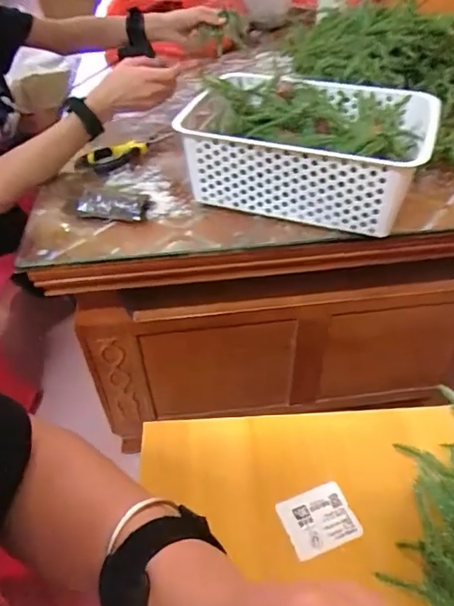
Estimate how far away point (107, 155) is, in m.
0.757
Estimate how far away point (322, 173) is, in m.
0.595
